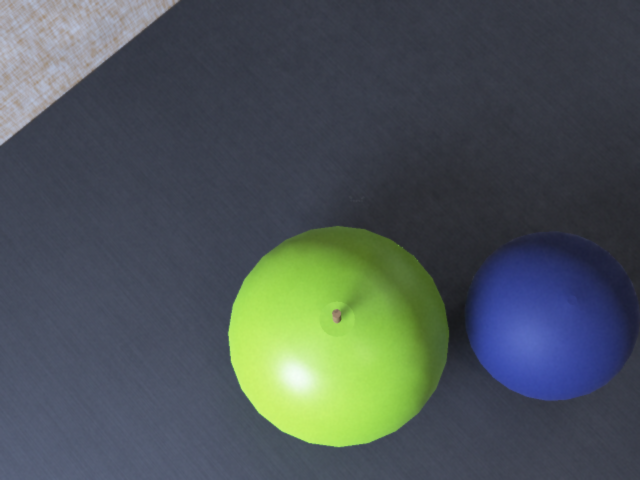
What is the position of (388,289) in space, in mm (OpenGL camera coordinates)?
(21, -15, -243)

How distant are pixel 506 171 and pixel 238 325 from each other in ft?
0.423

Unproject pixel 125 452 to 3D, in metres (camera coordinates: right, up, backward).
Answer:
(-0.071, -0.077, -0.296)

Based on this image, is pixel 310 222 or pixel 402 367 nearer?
pixel 402 367

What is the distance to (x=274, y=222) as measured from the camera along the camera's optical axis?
0.316 meters

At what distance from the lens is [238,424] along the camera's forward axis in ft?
0.973

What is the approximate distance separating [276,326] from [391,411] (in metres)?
0.043

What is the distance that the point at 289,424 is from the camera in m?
0.250

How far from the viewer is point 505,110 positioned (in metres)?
0.324

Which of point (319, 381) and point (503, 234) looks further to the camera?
point (503, 234)

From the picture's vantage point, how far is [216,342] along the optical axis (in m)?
0.305

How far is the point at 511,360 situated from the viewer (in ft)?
0.839

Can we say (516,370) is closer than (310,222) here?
Yes

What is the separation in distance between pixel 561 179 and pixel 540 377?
0.310 ft

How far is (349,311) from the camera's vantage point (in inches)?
9.38

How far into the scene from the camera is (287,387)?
24.1 cm

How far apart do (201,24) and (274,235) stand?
97 mm
